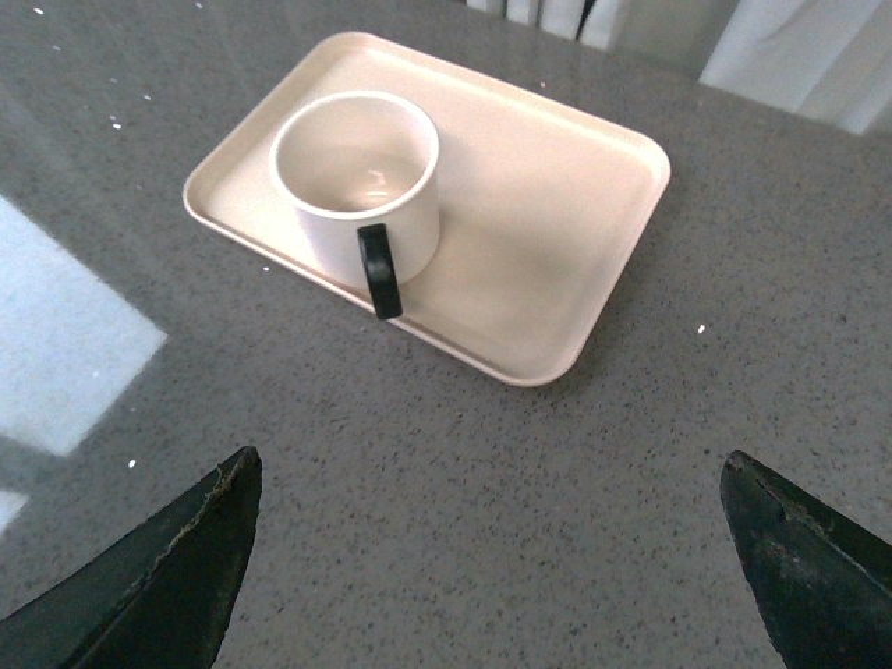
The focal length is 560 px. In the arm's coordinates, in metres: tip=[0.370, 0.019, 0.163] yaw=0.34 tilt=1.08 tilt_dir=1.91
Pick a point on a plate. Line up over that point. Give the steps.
Plate: pixel (558, 209)
Going straight down, the gripper lands at: (455, 607)
Error right in the picture ≈ 0.071 m
Error up in the picture ≈ 0.255 m
Picture right, in the arm's axes = (cos(yaw), sin(yaw)) = (cos(0.34), sin(0.34)) = (0.943, 0.333)
Picture up, in the arm's axes = (-sin(yaw), cos(yaw)) = (-0.333, 0.943)
Move = error right * picture right + error up * picture up = 0.071 * (0.943, 0.333) + 0.255 * (-0.333, 0.943) = (-0.018, 0.264) m
Target = tip + move = (0.370, 0.019) + (-0.018, 0.264) = (0.352, 0.283) m
Length of the move = sqrt((-0.018)^2 + 0.264^2) = 0.265 m
Lined up to begin with (within 0.02 m)? 0.265 >= 0.02, so no
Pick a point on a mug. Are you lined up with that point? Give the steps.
Mug: pixel (356, 174)
Going straight down, the gripper lands at: (455, 607)
Error right in the picture ≈ -0.071 m
Error up in the picture ≈ 0.262 m
Picture right, in the arm's axes = (cos(yaw), sin(yaw)) = (cos(0.34), sin(0.34)) = (0.943, 0.333)
Picture up, in the arm's axes = (-sin(yaw), cos(yaw)) = (-0.333, 0.943)
Move = error right * picture right + error up * picture up = -0.071 * (0.943, 0.333) + 0.262 * (-0.333, 0.943) = (-0.154, 0.223) m
Target = tip + move = (0.370, 0.019) + (-0.154, 0.223) = (0.216, 0.242) m
Length of the move = sqrt((-0.154)^2 + 0.223^2) = 0.271 m
Lined up (within 0.02 m)? 0.271 >= 0.02, so no
